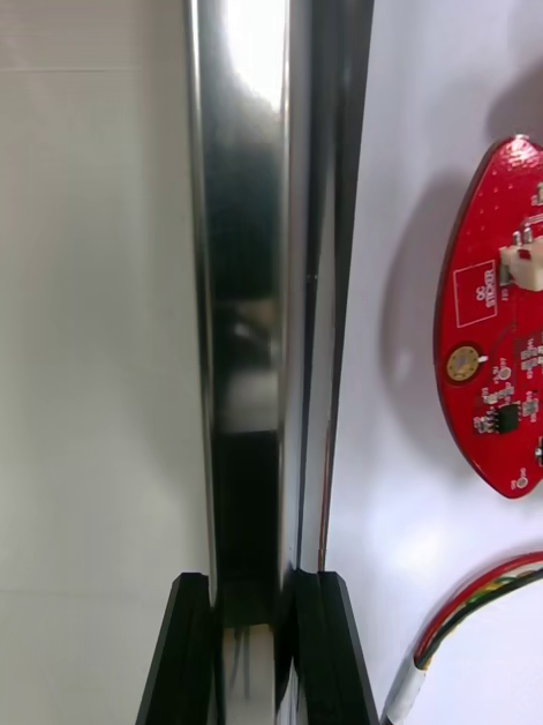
In this image, which is closer: the spot at pixel (65, 226) or the spot at pixel (31, 487)? Answer in JSON.
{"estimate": "spot at pixel (65, 226)"}

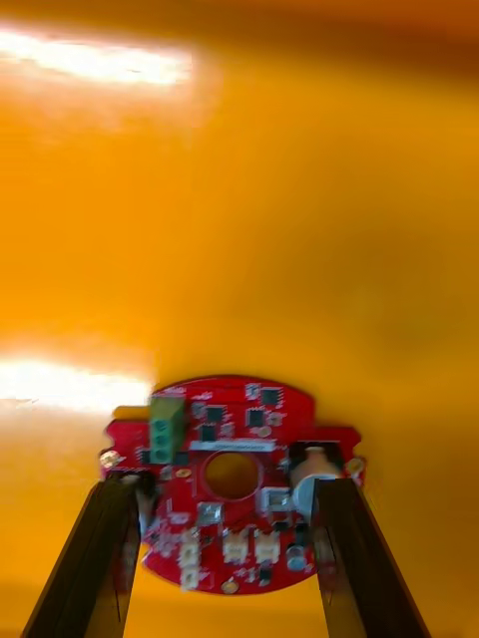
In this image, which is closer: the spot at pixel (271, 261) or the spot at pixel (16, 439)? Answer in JSON.
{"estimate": "spot at pixel (271, 261)"}

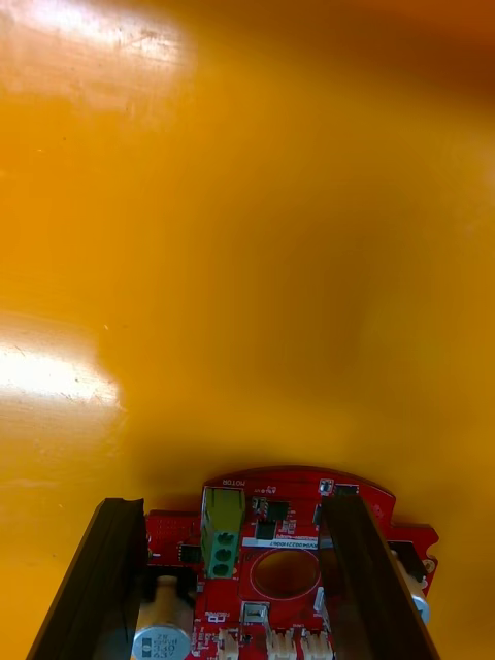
In this image, which is closer: the spot at pixel (408, 83) or the spot at pixel (116, 411)? Answer in JSON.
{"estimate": "spot at pixel (408, 83)"}

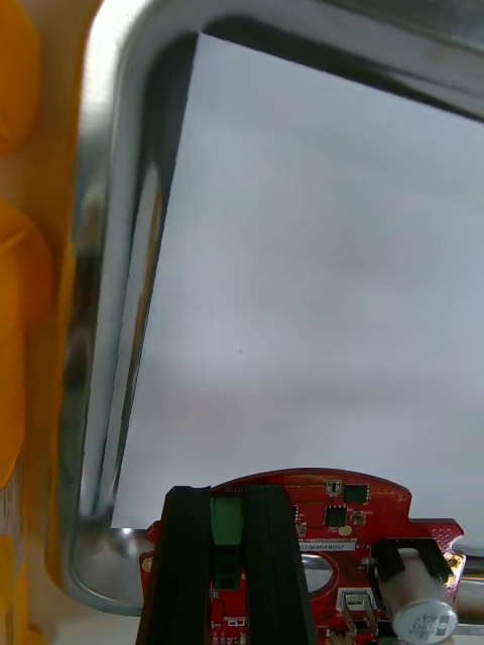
In this image, which is closer: the spot at pixel (447, 394) or the spot at pixel (454, 174)? Answer in JSON.
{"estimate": "spot at pixel (454, 174)"}

